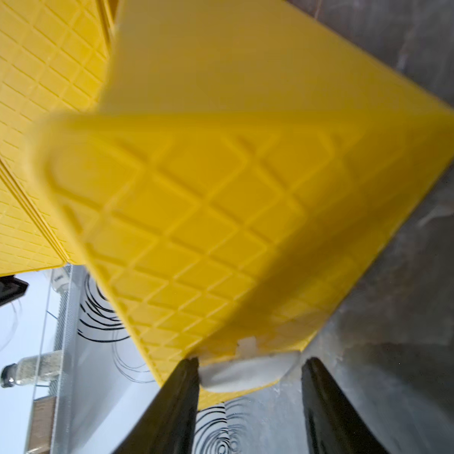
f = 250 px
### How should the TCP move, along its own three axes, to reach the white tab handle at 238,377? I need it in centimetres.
left: 0.5, down: 0.4 and forward: 0.0

